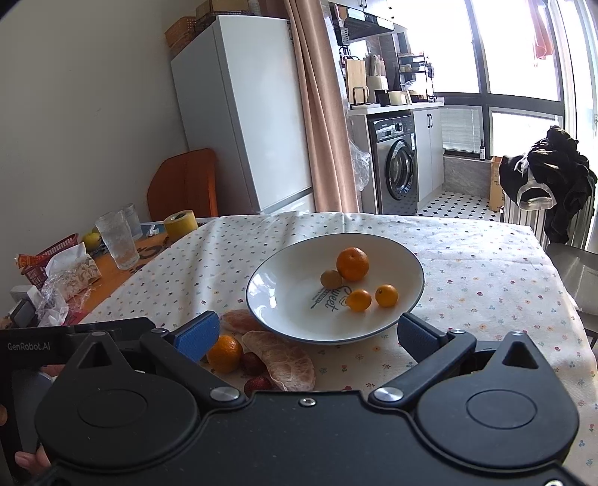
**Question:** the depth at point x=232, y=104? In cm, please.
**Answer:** That's 95.1 cm.

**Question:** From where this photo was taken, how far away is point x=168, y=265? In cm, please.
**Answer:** It's 49.1 cm away.

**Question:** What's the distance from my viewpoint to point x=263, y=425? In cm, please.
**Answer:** Point x=263, y=425 sits about 4.7 cm away.

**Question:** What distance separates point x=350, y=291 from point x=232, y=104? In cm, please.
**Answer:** That's roughly 92.7 cm.

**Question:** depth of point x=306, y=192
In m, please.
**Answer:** I'd say 1.319 m.

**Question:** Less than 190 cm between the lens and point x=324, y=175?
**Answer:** Yes

